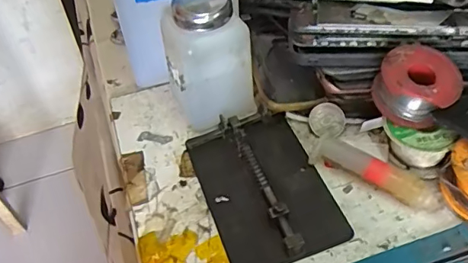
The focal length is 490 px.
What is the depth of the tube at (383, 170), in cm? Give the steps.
Edges: (314, 145), (442, 205)
Real size ≈ 9.5 cm
Apparent size = √((442 − 314)² + (205 − 145)²) = 141 px
Distance from the camera = focal length × real size / apparent size = 490 × 9.5 / 141 = 33.0 cm
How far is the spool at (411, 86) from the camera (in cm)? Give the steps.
Edges: (371, 86), (464, 86)
Real size ≈ 6.3 cm
Apparent size = 464 − 371 = 93 px
Distance from the camera = focal length × real size / apparent size = 490 × 6.3 / 93 = 33.2 cm
